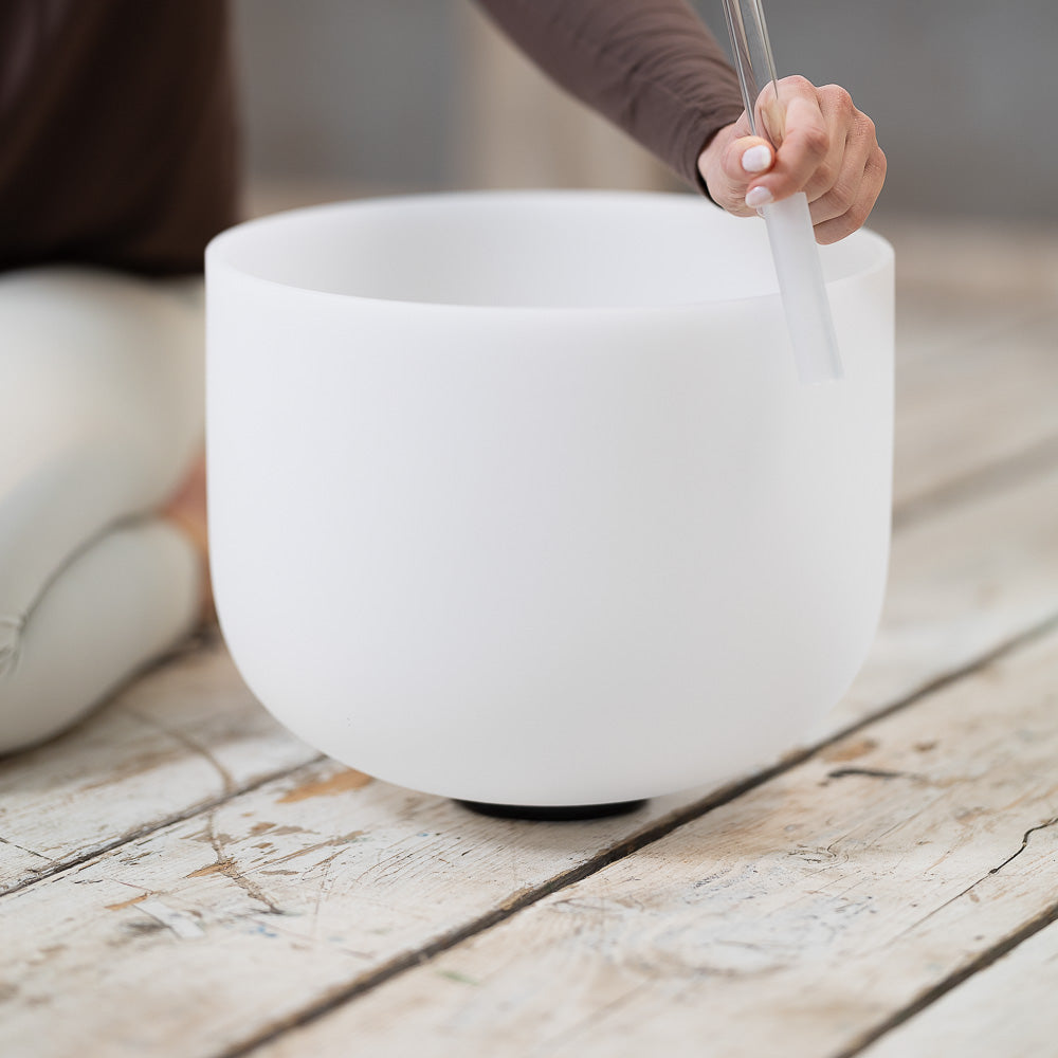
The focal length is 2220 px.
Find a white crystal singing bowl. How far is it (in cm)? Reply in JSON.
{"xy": [545, 489], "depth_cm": 94.1}
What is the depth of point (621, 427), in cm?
93.6
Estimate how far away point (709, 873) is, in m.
1.027
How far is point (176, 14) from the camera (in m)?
1.314
